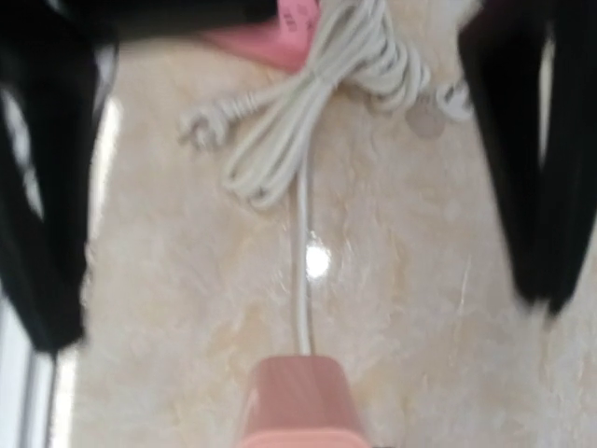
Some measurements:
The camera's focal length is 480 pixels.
1. Estimate how far pixel (540, 366) lies from pixel (552, 348) in the physical scene. Give it in mm. Just the number.
19
2. If I'm looking through this camera, how far away is pixel (334, 422) (mm)? Just the number.
88
3. What's the distance to pixel (540, 366) from the camera position (mm)? Just the number.
364
4. Please compute the straight-line distance between pixel (577, 43) and pixel (334, 422). Give it in mm. Just the number.
81
5. How far is pixel (577, 43) from me, looking through this camera (mm)? Just the number.
68
6. Find the distance between pixel (579, 354) and the camera. Give it in mm. Just the number.
373
7. What is the true 3D distance from pixel (478, 217) to pixel (164, 209) (mm)? Just the number.
246
8. Need depth of pixel (164, 209) from the camera. Give it in mm. Just the number.
329
